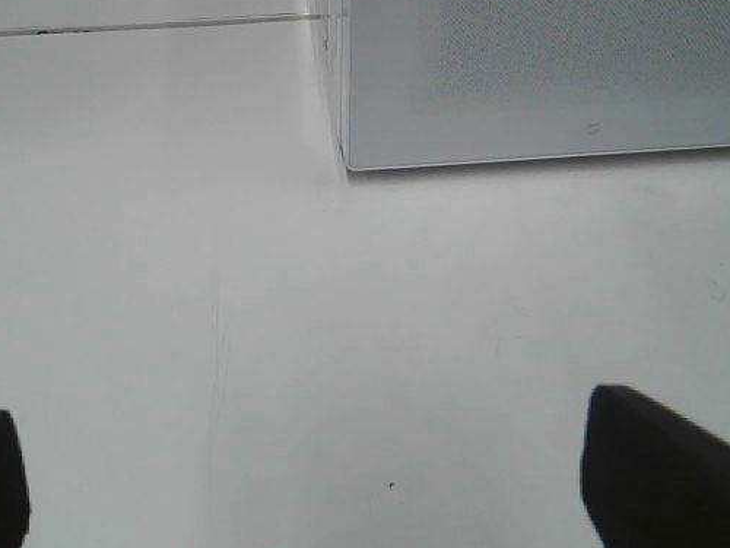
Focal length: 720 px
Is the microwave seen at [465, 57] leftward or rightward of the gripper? right
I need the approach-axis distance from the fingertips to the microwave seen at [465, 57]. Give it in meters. 0.375
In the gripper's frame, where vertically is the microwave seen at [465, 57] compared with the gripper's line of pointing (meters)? up 0.037
